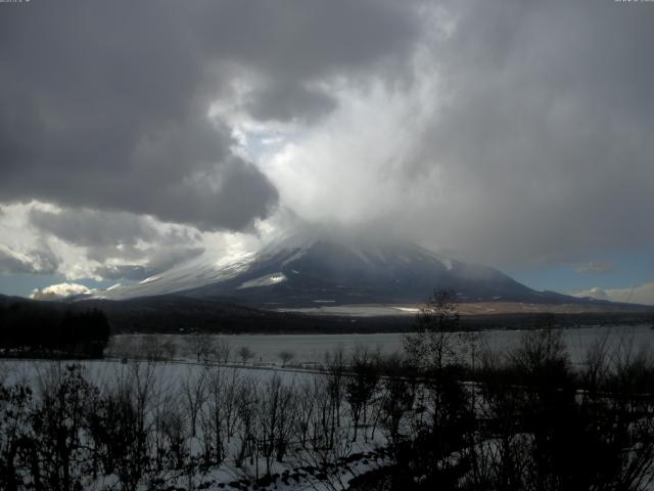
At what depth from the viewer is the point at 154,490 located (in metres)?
17.0

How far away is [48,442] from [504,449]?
12.8 meters

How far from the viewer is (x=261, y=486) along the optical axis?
69.8ft

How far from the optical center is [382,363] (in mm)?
55531

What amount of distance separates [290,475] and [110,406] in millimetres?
9420

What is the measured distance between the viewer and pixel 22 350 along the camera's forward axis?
70750 millimetres

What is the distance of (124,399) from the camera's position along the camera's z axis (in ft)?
67.6

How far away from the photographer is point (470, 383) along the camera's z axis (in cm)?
4609

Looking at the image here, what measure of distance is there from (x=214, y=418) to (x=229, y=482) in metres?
8.55

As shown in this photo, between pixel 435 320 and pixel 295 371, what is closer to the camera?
pixel 435 320

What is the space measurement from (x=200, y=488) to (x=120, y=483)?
3.35 metres

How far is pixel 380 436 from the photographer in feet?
105

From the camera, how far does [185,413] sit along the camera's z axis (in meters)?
31.3

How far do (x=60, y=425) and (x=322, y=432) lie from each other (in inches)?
743

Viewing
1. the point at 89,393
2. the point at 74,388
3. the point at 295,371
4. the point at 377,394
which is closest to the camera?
the point at 74,388

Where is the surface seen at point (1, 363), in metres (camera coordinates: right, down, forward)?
(-35.35, 12.82, 49.75)

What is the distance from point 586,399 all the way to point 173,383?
40775mm

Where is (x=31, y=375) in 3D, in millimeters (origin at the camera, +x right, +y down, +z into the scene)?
(-28842, 12702, 44656)

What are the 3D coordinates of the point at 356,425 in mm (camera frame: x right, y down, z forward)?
(1934, 11911, 30422)

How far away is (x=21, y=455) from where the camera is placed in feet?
42.9

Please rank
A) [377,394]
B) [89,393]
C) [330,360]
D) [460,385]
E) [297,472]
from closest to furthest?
[89,393] < [297,472] < [460,385] < [377,394] < [330,360]

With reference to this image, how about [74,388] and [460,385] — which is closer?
[74,388]

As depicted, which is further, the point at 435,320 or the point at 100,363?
the point at 100,363
